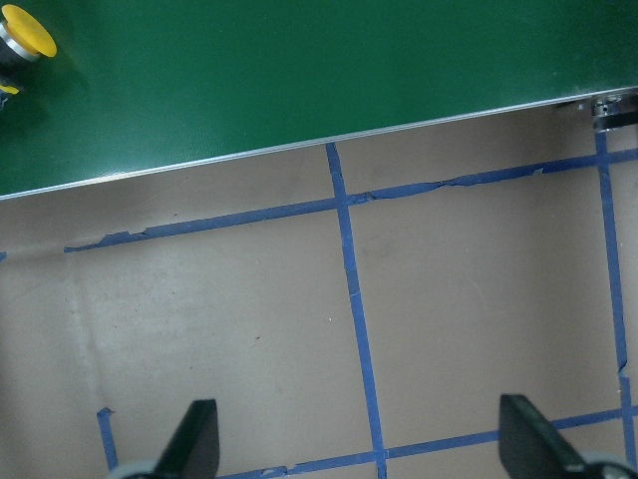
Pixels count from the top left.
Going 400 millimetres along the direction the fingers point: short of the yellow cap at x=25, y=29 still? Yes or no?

No

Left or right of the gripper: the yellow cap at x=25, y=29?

left

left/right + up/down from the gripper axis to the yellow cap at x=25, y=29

211 millimetres left and 181 millimetres up

